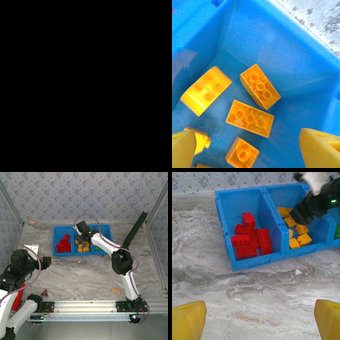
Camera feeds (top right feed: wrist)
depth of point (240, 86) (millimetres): 216
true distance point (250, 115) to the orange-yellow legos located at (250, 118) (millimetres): 6
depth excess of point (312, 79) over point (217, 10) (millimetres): 55
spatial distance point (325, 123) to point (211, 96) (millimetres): 120
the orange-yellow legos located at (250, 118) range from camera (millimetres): 194
